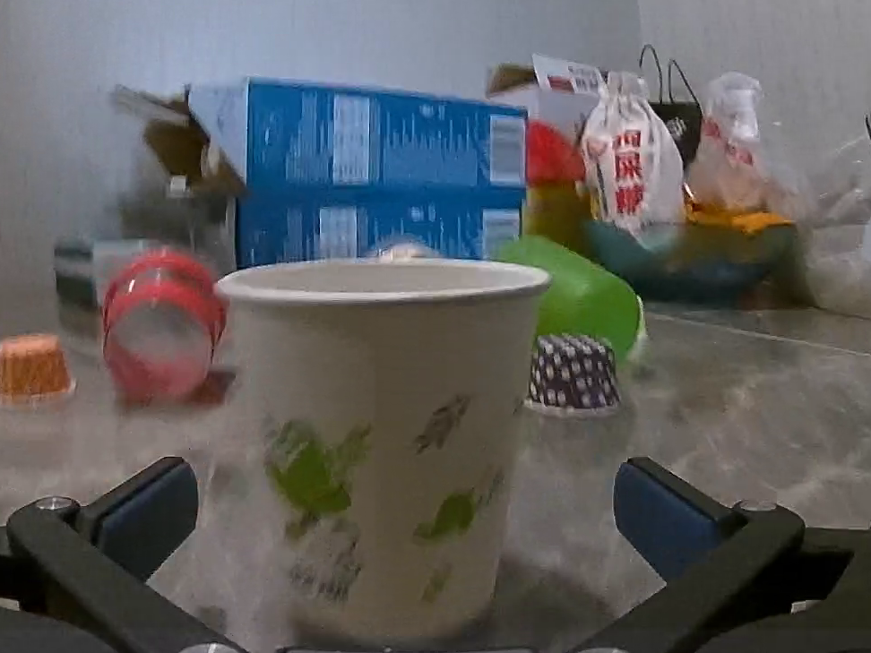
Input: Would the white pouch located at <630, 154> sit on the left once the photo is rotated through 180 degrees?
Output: yes
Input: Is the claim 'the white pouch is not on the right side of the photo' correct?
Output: no
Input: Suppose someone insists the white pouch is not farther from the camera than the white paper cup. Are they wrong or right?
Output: wrong
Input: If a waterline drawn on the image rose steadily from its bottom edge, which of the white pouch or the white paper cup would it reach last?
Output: the white pouch
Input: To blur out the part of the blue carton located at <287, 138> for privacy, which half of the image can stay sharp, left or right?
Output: right
